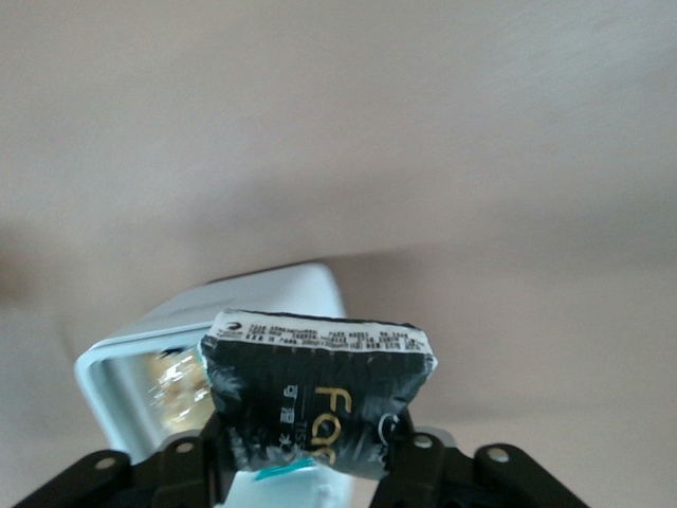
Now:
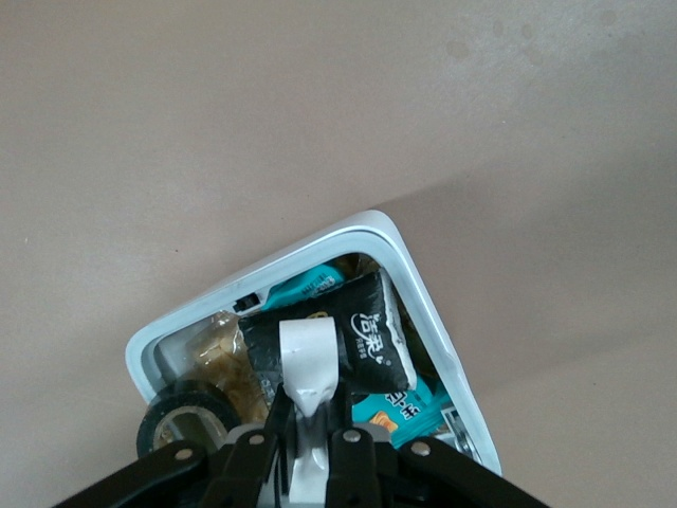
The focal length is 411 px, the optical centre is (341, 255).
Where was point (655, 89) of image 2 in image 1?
[568, 219]
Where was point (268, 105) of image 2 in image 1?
[240, 152]
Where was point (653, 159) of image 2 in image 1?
[555, 275]
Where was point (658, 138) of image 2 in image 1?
[563, 259]
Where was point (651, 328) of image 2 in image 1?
[524, 407]
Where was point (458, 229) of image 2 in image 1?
[382, 292]
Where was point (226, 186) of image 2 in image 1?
[196, 211]
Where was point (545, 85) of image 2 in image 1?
[477, 192]
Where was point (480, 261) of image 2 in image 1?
[395, 322]
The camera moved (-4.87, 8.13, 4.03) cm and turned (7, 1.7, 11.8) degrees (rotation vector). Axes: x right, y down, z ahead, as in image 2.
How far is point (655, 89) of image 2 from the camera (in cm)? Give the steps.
Same point in image 1: (568, 219)
Lens distortion: small
With the camera's turn undone = (568, 219) rotated by (-7, -1.7, -11.8) degrees = (544, 226)
Shift in y = 226 - 89 = 137 px
Pixels from centre = 226 - 255 = -29 px
Depth = (focal length * move down - pixels from centre * move ahead) / shift = (411 * 8.13 - (-29) * 4.03) / 137 = (3341.43 - (-116.87)) / 137 = 3458.3 / 137 = 25.2 cm
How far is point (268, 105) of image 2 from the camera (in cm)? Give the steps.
Same point in image 1: (240, 152)
Lens distortion: small
With the camera's turn undone = (240, 152) rotated by (-7, -1.7, -11.8) degrees = (215, 227)
Shift in y = 227 - 105 = 122 px
Pixels from centre = 227 - 255 = -28 px
Depth = (focal length * move down - pixels from centre * move ahead) / shift = (411 * 8.13 - (-28) * 4.03) / 122 = (3341.43 - (-112.84)) / 122 = 3454.27 / 122 = 28.3 cm
